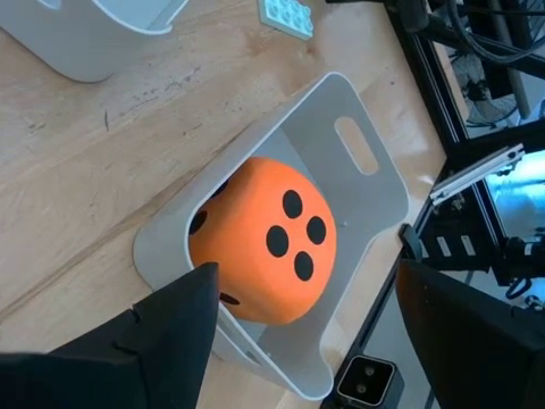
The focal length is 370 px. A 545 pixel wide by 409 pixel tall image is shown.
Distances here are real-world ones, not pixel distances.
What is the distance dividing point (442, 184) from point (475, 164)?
2.27 inches

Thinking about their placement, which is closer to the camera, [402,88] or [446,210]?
[402,88]

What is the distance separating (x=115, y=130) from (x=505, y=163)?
533 millimetres

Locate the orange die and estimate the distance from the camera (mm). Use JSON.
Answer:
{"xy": [263, 244], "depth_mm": 191}

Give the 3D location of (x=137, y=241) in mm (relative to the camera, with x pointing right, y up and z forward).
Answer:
(-82, -23, 225)

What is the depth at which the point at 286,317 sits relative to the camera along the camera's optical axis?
205 mm

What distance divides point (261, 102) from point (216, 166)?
11.3cm

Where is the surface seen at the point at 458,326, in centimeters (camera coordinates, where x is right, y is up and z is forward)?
(3.9, -2.5, 7.6)

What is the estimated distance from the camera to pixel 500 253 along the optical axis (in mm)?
645

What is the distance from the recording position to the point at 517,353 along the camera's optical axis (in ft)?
0.195

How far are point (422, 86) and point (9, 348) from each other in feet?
1.895

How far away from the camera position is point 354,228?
1.089ft

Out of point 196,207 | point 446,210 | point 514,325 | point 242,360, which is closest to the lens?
point 514,325

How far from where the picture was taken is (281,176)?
211 millimetres

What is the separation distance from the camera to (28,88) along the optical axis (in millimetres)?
202

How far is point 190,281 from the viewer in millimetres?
90

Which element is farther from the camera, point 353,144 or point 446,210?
point 446,210

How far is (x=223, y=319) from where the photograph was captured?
17.9 cm
